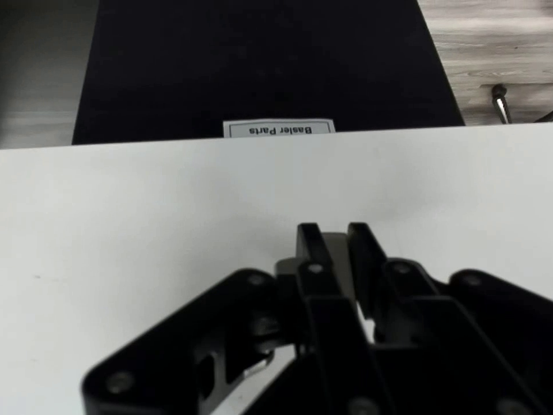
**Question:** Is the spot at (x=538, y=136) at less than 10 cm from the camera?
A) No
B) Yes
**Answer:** A

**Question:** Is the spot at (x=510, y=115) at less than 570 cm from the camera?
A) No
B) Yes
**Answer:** B

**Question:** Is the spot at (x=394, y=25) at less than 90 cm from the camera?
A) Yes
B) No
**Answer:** A

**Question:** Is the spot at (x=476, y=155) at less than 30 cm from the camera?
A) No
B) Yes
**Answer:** B

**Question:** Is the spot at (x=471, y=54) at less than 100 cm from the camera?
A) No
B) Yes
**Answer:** A

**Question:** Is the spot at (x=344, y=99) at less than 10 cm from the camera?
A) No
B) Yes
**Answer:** A

